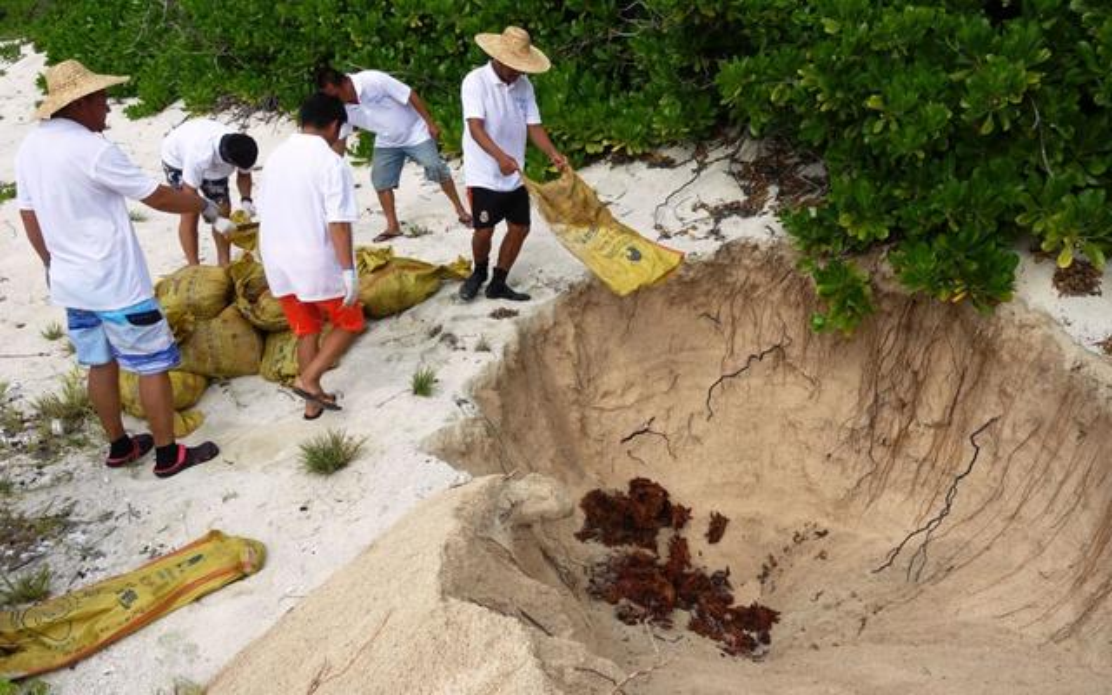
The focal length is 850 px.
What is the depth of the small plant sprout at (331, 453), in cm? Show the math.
Endpoints: (303, 468), (363, 440)
Real size ≈ 34.4 cm
Size in the image = √((363 − 303)² + (468 − 440)²) = 66 px
Distance from the camera = focal length × real size / size in the image = 850 × 34.4 / 66 = 443.0 cm
